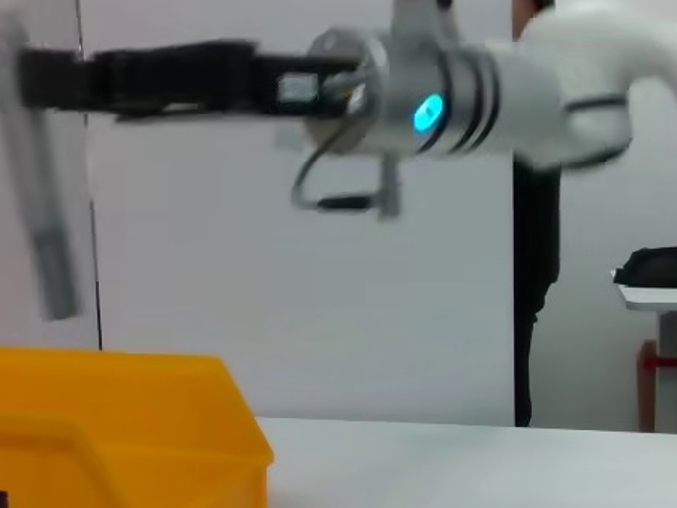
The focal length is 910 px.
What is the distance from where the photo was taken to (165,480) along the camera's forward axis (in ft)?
1.849

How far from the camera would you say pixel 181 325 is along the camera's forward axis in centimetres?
89.0

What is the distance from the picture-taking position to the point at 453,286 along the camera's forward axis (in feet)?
2.746

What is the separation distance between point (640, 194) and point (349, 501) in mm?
2063

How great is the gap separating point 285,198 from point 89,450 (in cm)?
45.4

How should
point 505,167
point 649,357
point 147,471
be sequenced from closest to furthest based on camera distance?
point 147,471, point 505,167, point 649,357

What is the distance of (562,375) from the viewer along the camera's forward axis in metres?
2.601

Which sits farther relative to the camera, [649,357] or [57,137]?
[649,357]

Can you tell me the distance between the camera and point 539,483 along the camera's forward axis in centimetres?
66.8

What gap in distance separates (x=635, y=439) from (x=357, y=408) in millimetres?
254

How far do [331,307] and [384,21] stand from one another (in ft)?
0.870

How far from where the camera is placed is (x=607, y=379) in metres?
2.570

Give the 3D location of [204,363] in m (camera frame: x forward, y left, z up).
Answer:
(0.557, 0.082, -0.067)

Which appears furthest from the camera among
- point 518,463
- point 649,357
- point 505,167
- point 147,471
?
point 649,357

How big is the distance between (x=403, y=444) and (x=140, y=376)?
0.282m

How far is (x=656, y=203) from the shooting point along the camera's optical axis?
2.504 meters

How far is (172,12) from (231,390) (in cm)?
44.1

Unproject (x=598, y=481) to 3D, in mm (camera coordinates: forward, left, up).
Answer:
(671, -192, -169)

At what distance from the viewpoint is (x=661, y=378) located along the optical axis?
2199mm

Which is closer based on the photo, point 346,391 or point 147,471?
point 147,471

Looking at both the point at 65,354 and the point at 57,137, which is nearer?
the point at 65,354

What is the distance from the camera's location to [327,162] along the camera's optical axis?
848 millimetres

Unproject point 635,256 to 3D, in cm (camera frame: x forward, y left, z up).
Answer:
(214.7, -70.0, -0.7)
